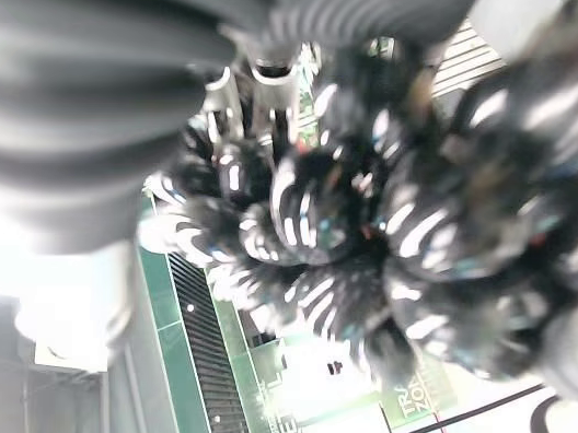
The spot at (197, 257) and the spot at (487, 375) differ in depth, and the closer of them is the spot at (487, 375).
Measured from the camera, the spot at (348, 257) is 73 mm away.
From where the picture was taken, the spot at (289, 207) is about 72 mm away.
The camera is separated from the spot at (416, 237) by 57 mm.
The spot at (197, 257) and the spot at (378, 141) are 54 mm apart.
